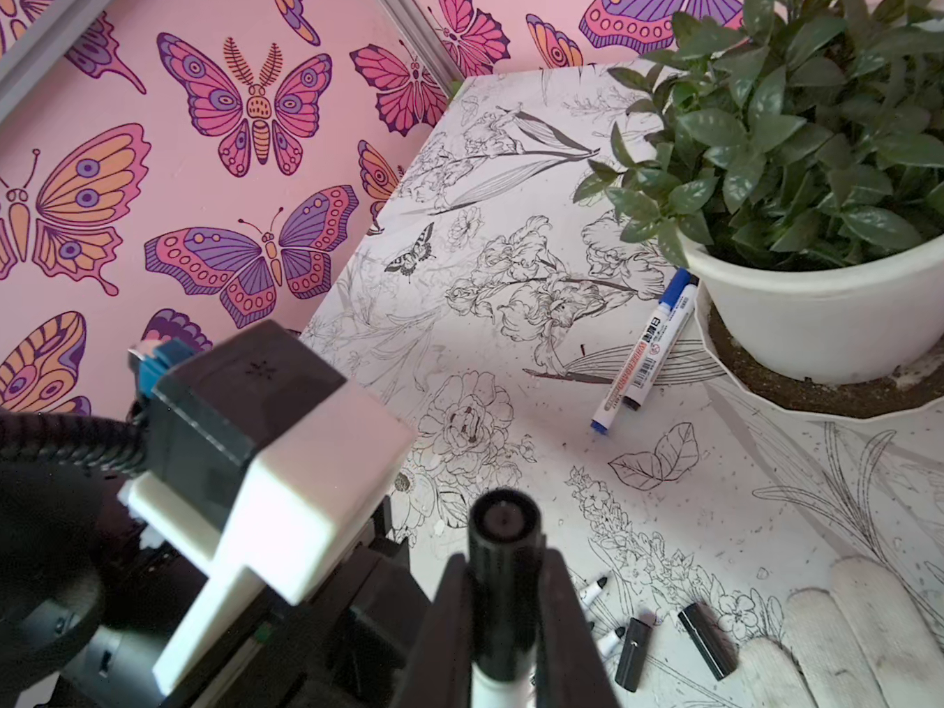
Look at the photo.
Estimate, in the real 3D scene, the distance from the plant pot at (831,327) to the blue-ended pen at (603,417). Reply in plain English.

Straight-line distance, the plant pot at (831,327) to the blue-ended pen at (603,417): 16.5 cm.

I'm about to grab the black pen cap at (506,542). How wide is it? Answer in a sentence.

The width of the black pen cap at (506,542) is 1.1 cm.

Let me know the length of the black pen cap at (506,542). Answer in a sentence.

End to end, the black pen cap at (506,542) spans about 3.6 cm.

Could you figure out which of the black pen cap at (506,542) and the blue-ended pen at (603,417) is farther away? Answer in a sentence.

For the black pen cap at (506,542) versus the blue-ended pen at (603,417), the deeper object is the blue-ended pen.

